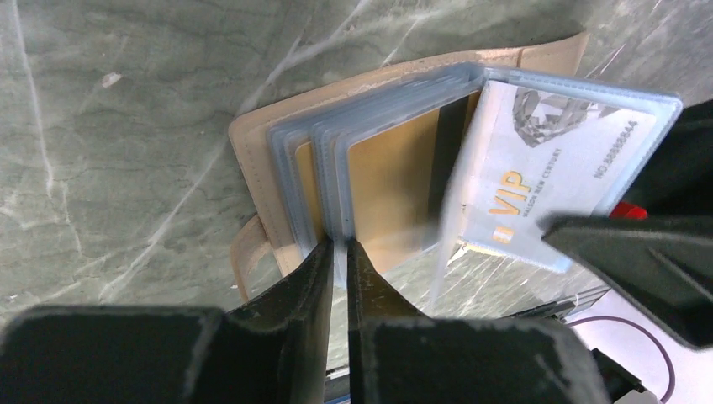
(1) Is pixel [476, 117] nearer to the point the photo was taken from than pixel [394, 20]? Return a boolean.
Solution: false
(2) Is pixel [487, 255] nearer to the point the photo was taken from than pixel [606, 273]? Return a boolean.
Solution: false
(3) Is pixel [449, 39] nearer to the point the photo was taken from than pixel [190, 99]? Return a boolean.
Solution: false
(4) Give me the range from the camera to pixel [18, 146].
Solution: 85 mm
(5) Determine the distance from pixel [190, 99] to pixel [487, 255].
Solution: 242 mm
